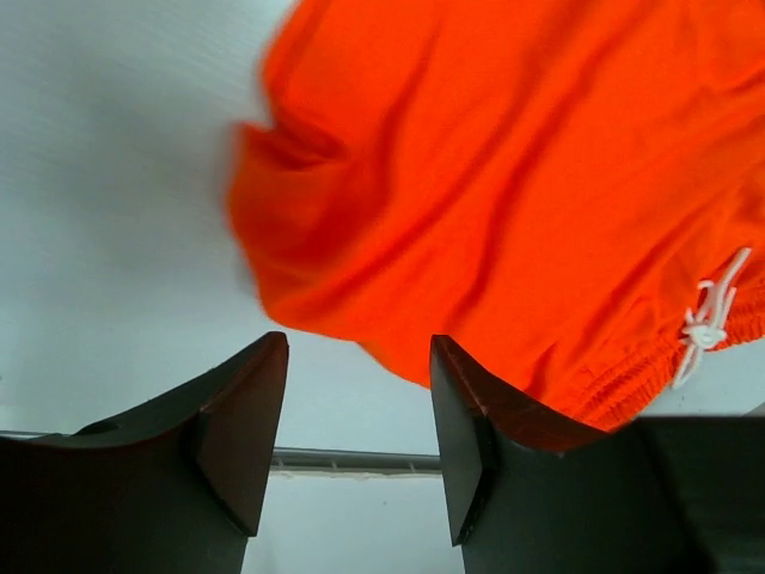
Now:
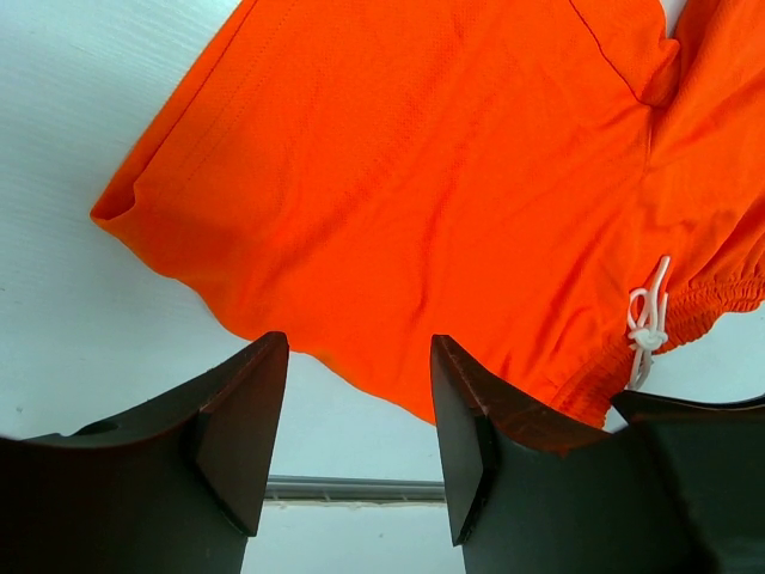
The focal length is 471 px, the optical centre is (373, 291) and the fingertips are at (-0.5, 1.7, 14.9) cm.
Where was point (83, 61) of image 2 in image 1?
out of view
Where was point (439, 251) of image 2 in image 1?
[507, 236]
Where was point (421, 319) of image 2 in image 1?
[472, 309]
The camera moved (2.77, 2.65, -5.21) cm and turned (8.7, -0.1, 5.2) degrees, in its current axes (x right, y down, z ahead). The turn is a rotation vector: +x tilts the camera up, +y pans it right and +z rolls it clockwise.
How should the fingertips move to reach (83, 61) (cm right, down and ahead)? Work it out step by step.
In image 1: out of view, so can't triangulate
Depth by eye ≈ 19.9 cm
Right of the camera ≈ -12.5 cm
Down from the camera ≈ -9.9 cm
From the fingertips = (right, down, depth) - fingertips = (-12.5, -9.9, 19.9) - (-0.5, 1.7, 14.9) = (-12.0, -11.6, 5.0) cm
Between the fingers? no
